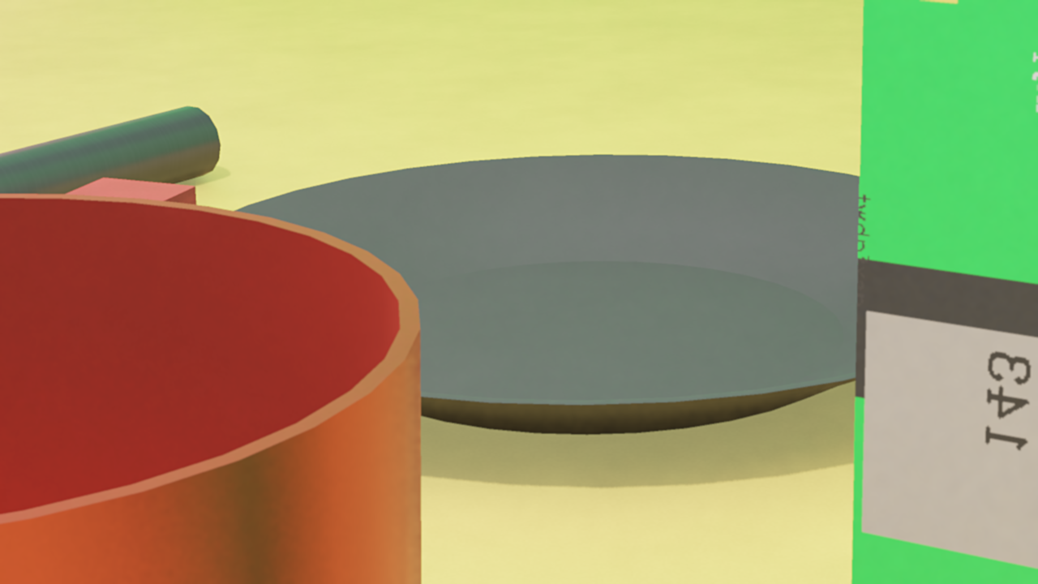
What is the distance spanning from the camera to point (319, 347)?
415 mm

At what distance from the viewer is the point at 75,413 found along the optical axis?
451 mm

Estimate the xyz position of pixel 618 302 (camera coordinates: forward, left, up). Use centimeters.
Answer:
(68.1, -2.8, -0.3)

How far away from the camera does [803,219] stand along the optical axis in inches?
28.33

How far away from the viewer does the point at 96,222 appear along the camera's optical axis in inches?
17.31

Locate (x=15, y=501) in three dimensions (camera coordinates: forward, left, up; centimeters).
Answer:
(45.7, 9.5, -4.0)

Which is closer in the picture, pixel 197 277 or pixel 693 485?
pixel 197 277

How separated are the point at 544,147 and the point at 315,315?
0.470 metres

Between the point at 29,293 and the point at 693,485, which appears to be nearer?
the point at 29,293

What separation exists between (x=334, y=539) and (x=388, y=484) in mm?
17

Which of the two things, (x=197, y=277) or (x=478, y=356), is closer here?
(x=197, y=277)

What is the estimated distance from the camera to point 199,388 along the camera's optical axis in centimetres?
44.0

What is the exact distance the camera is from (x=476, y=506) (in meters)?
0.547

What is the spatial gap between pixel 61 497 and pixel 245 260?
0.066 meters

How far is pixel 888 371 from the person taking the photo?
1.018 feet

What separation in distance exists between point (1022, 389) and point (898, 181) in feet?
0.099

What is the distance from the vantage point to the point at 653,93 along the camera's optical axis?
3.160 feet

